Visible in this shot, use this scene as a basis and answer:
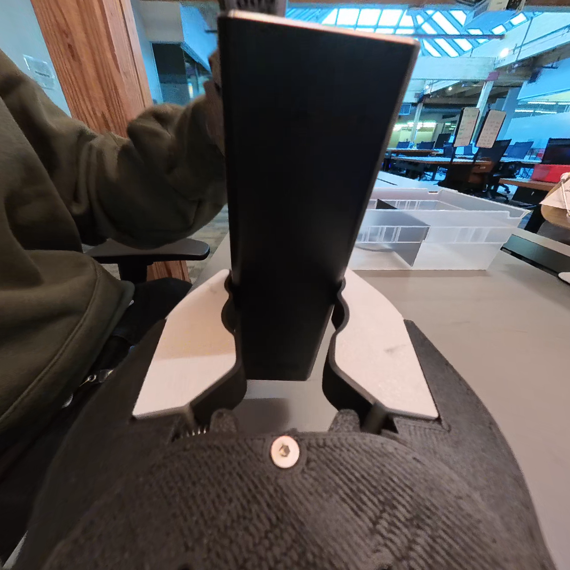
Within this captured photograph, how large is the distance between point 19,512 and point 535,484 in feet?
1.082

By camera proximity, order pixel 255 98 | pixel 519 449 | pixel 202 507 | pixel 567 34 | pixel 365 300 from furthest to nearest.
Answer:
pixel 567 34
pixel 519 449
pixel 365 300
pixel 255 98
pixel 202 507

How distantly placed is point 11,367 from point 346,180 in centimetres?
24.5

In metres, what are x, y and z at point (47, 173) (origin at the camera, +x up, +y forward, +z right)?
(0.118, 0.254, -0.252)

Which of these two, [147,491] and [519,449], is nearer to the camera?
[147,491]

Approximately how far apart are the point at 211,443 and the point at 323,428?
14.8 cm

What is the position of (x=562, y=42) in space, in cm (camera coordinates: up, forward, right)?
(437.6, 430.6, 500.1)

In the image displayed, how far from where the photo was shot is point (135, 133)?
234 millimetres

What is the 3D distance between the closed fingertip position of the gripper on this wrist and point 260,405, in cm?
11.4

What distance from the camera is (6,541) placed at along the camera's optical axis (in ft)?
0.482

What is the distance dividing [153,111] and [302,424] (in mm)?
303

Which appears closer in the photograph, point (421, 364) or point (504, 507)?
point (504, 507)

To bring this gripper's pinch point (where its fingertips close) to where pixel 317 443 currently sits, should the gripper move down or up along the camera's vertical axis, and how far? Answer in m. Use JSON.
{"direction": "down", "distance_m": 0.042}

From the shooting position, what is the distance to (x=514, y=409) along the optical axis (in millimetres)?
190

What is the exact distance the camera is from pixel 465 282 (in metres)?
0.372

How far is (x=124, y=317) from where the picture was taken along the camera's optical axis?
30.5 centimetres

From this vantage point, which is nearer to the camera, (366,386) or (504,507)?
(504,507)

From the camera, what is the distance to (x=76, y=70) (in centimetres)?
64.8

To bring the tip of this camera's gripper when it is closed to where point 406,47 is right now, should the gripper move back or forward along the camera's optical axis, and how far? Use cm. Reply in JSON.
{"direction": "back", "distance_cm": 8.7}

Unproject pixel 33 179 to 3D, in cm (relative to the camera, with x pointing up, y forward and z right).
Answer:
(10.5, 24.0, -25.2)

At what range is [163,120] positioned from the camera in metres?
0.229

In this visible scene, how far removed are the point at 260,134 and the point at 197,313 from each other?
6.5 centimetres

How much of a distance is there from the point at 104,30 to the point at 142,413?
97.6 cm

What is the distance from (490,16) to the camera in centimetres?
354.3

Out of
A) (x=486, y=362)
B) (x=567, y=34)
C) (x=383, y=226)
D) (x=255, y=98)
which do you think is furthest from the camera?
(x=567, y=34)

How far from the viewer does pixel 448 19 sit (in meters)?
4.429

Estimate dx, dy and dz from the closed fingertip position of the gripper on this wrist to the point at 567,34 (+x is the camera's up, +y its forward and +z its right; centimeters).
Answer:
(443.1, 409.4, 500.2)
